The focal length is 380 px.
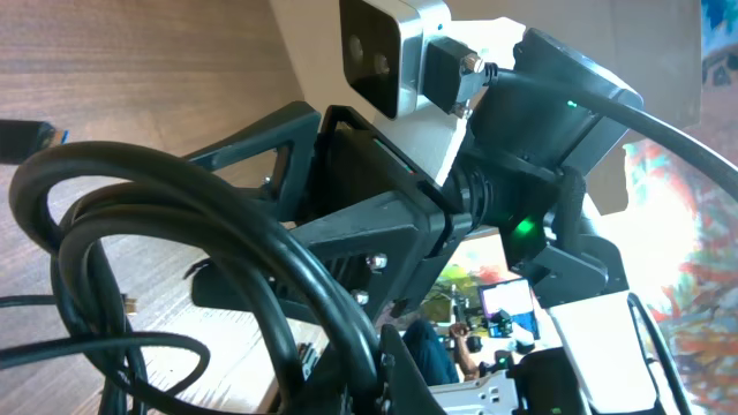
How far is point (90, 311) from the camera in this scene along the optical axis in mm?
113

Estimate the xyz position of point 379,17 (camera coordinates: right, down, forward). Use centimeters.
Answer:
(0.3, -6.5, 12.6)

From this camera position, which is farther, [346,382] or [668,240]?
[668,240]

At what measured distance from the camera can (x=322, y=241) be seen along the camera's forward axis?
4.92 inches

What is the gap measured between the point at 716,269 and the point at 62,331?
412.0cm

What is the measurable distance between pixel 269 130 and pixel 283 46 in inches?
30.15

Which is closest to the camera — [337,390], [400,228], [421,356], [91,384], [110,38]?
[337,390]

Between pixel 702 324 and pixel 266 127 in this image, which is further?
pixel 702 324

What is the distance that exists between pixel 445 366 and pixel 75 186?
5.341ft

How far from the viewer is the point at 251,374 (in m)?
0.54

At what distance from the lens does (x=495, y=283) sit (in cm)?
261.7

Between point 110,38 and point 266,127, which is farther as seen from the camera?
point 110,38

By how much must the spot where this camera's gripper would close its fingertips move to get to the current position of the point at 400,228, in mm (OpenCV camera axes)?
(12, -27, 38)

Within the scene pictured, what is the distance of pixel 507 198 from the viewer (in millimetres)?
217

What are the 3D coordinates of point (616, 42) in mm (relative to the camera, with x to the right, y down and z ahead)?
(493, -333, 740)

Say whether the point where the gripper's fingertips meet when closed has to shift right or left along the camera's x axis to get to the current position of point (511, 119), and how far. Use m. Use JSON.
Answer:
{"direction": "right", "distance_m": 0.073}

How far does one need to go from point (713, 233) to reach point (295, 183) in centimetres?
389.7

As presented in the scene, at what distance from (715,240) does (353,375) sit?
13.100 ft

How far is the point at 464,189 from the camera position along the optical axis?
0.19m

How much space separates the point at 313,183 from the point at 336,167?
0.066 ft

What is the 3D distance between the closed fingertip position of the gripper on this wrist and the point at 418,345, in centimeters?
175.4

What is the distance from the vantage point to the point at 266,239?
0.07 m

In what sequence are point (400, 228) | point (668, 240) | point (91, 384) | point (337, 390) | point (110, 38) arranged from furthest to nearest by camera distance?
point (668, 240)
point (110, 38)
point (91, 384)
point (400, 228)
point (337, 390)

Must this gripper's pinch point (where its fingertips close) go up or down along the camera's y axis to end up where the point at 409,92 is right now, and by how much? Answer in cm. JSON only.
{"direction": "up", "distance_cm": 7.6}

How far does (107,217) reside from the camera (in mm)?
84

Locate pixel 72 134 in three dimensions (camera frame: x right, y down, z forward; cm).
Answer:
(-29.3, -7.3, 36.4)

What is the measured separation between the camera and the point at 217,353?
1.575 feet
